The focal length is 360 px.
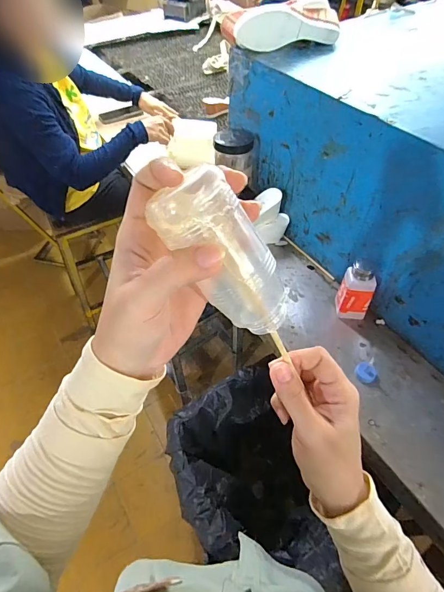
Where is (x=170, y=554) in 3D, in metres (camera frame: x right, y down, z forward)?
(-0.175, 0.870, 1.210)

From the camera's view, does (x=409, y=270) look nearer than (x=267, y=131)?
Yes

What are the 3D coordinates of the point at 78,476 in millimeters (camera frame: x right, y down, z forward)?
(-100, 125, 247)

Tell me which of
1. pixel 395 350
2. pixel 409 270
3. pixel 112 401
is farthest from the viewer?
pixel 395 350

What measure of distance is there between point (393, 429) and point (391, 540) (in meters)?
0.383

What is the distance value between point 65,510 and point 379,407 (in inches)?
21.64

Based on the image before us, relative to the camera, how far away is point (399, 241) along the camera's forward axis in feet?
2.041

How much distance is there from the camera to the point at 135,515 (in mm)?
1235

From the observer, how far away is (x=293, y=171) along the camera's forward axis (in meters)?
0.780

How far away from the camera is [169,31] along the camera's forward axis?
6.836 ft

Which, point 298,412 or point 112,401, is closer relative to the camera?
point 112,401

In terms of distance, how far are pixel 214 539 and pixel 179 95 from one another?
1.583m

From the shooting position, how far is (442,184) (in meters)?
0.515

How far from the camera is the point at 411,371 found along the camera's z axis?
2.214ft

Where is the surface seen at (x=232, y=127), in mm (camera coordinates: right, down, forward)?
(26, -418, 890)

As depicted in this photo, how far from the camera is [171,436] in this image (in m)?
0.844

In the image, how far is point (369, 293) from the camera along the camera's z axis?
0.688 metres

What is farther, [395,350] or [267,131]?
[267,131]

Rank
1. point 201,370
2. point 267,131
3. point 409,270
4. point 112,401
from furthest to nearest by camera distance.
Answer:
point 201,370, point 267,131, point 409,270, point 112,401

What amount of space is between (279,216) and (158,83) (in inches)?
44.99

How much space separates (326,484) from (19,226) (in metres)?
2.560

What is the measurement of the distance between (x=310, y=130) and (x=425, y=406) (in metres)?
0.541

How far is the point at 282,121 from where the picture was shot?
0.740 meters
